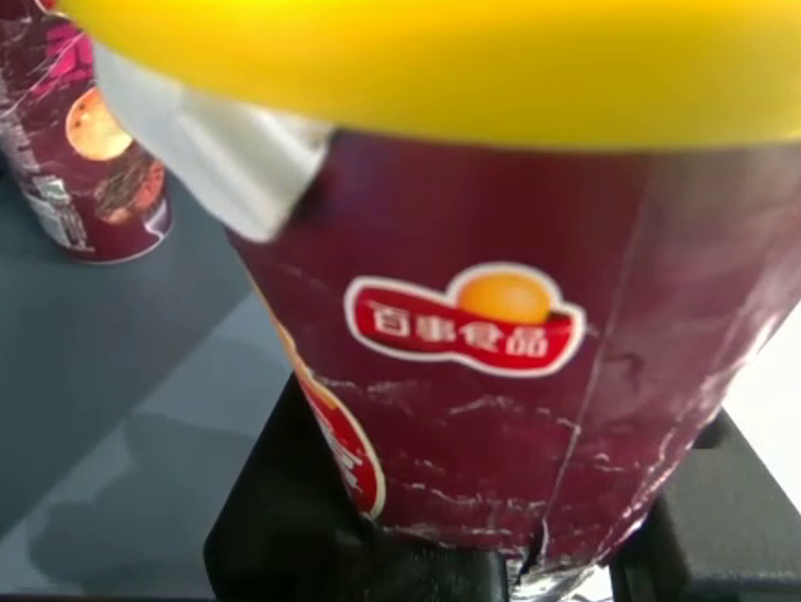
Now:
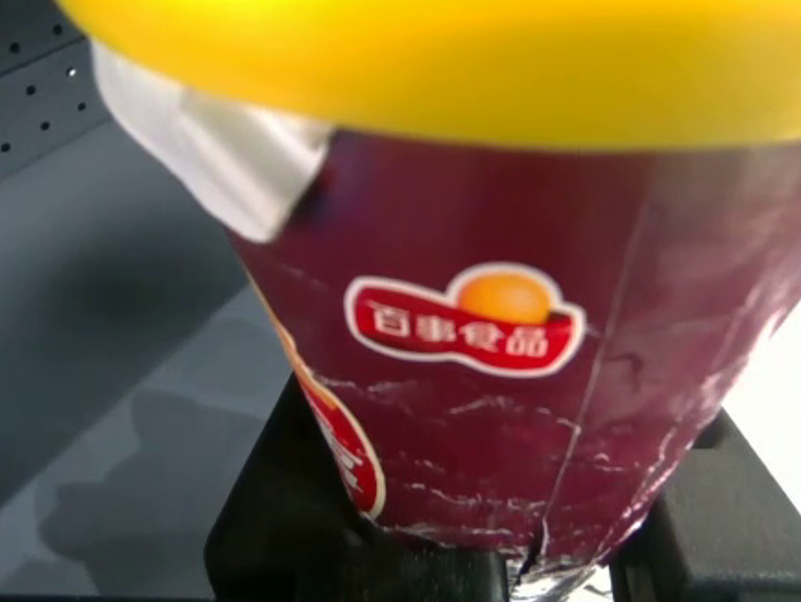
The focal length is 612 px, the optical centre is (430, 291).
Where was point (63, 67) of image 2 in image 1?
hidden
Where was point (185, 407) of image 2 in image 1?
[179, 428]
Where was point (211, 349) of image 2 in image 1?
[203, 371]
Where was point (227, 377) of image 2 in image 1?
[220, 398]
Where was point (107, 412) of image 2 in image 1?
[103, 435]
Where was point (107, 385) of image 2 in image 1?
[102, 407]
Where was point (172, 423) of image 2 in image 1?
[166, 444]
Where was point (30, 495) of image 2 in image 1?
[28, 518]
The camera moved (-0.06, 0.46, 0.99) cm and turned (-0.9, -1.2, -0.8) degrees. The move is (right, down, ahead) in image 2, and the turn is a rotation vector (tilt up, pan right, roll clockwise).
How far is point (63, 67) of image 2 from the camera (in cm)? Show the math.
In image 1: hidden, so can't triangulate
Depth: about 30.4 cm
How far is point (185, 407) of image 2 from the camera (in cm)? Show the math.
In image 1: (179, 428)
Lens distortion: small
With the camera's turn undone = (179, 428) rotated by (0.9, 1.2, 0.8) degrees = (193, 413)
Parallax in x = 193 - 185 = 8 px, too small to triangulate
Depth: about 25.7 cm
